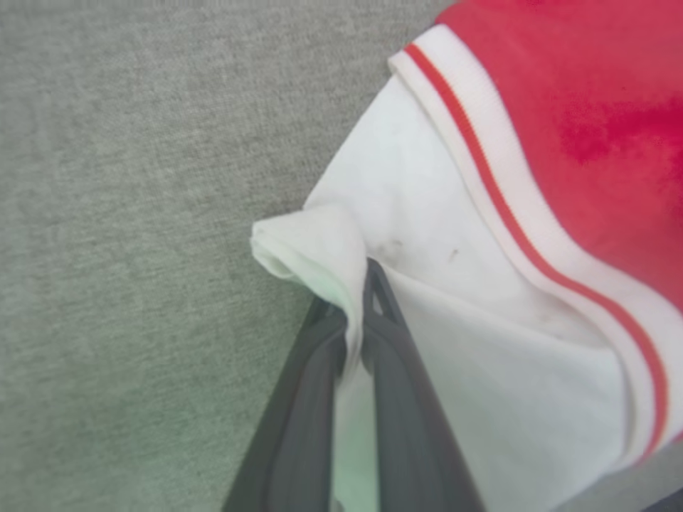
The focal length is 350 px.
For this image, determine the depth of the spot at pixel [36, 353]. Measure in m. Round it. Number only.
0.09

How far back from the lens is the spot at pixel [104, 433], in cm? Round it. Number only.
10

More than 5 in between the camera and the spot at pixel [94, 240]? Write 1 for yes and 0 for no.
0

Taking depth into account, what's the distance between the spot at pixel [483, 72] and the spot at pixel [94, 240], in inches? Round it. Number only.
4

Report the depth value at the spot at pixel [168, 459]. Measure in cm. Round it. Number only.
10

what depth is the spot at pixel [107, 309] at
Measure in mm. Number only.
95

